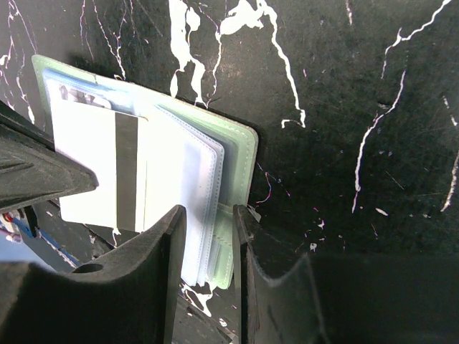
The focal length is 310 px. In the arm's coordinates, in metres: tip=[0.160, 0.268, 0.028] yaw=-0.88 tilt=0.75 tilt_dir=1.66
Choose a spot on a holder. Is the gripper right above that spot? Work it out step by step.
Holder: pixel (234, 150)
Going straight down, the gripper lands at: (216, 205)
Error right in the image ≈ 0.007 m
Error up in the image ≈ 0.029 m
Image right, in the arm's axes = (cos(yaw), sin(yaw)) = (cos(-0.88), sin(-0.88)) = (0.637, -0.771)
Image up, in the arm's axes = (-sin(yaw), cos(yaw)) = (0.771, 0.637)
Move = error right * image right + error up * image up = 0.007 * (0.637, -0.771) + 0.029 * (0.771, 0.637) = (0.027, 0.013) m
New position = tip + move = (0.160, 0.268) + (0.027, 0.013) = (0.187, 0.281) m
Length of the move = sqrt(0.027^2 + 0.013^2) = 0.030 m
Lined up (within 0.02 m)? 0.030 >= 0.02, so no
